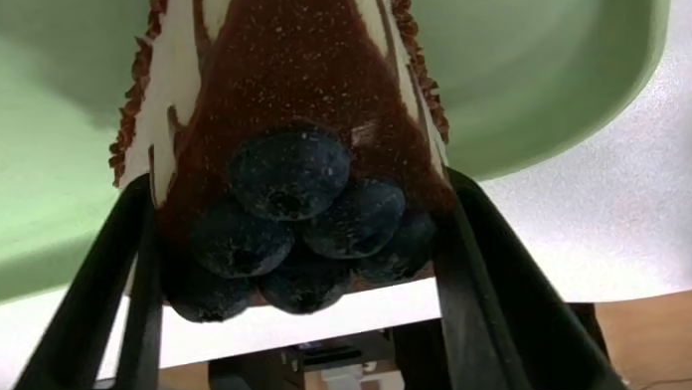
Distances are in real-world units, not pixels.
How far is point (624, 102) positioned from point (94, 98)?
0.111 m

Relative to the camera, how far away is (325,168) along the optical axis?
0.098m

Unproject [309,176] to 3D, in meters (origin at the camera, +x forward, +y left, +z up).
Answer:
(0.097, 0.006, 0.003)

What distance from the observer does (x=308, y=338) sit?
30.0 cm

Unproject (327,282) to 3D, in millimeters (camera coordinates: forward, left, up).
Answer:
(118, 4, -16)

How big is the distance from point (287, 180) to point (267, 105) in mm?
11

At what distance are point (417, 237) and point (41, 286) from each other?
0.137 meters

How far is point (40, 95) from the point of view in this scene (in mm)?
134

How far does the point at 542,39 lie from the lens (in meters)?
0.142

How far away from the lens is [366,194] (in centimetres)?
10.7

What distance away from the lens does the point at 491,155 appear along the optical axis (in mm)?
164

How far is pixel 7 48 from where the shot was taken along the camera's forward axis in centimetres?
12.2

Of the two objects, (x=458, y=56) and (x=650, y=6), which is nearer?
(x=650, y=6)

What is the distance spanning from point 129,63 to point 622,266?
198 millimetres

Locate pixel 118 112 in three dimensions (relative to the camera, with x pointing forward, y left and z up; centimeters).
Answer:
(14.3, 5.2, 1.9)

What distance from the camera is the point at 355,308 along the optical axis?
0.270 metres

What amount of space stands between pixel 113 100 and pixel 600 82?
0.344 ft

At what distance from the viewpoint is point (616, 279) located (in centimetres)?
26.4

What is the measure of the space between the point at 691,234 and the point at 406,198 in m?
0.160
